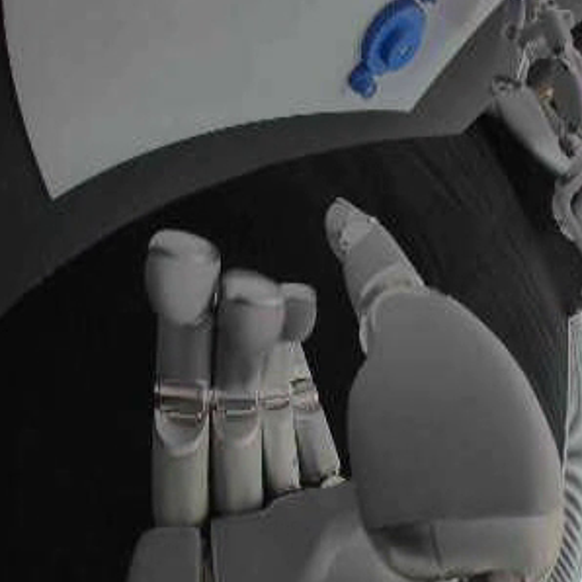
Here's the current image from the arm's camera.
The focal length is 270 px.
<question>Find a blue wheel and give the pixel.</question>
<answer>(389, 45)</answer>
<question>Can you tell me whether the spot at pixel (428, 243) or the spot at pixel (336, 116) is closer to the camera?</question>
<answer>The spot at pixel (336, 116)</answer>
